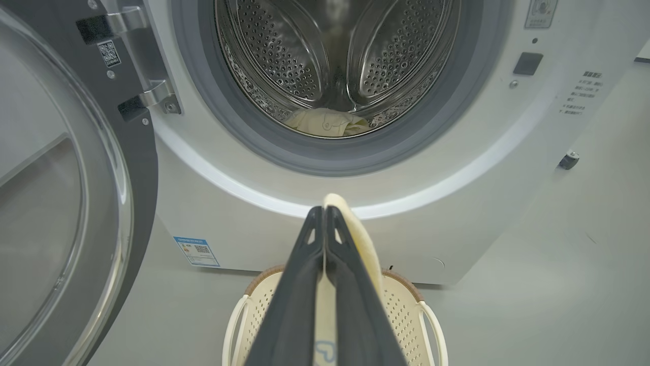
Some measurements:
The estimated depth of the spot at pixel [490, 20] from the camera is 21.9 cm.
The spot at pixel [408, 239] and the spot at pixel [452, 170] are 14.4 cm apart.
Looking through the camera, the spot at pixel [77, 293] is about 18.4 cm away.
The range from the camera to the spot at pixel [110, 199] is 18.2 cm.
Between the spot at pixel [408, 239] and the spot at pixel [452, 170], the object deeper in the scene is the spot at pixel [408, 239].
Of the spot at pixel [429, 198] and the spot at pixel [524, 58], the one nearer the lens is the spot at pixel [524, 58].
Measured in 3D, the distance from the spot at pixel [77, 293] to the spot at pixel [490, 20] is 41.3 cm.
